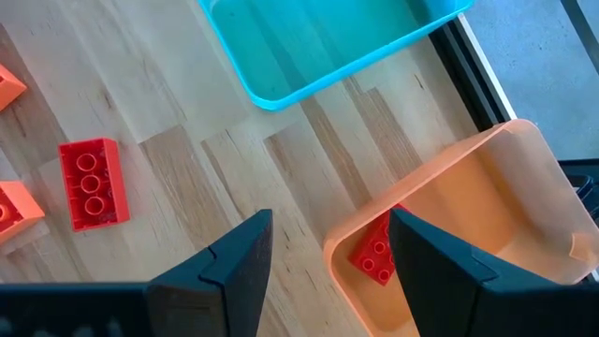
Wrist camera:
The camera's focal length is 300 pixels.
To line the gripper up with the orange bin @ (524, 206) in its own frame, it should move 18.8 centimetres right and 7.2 centimetres down.
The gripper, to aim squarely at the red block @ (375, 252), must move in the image down.
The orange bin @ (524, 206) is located 25.0 centimetres from the end effector's fingertips.
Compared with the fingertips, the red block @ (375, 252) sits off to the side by 4.5 centimetres right.
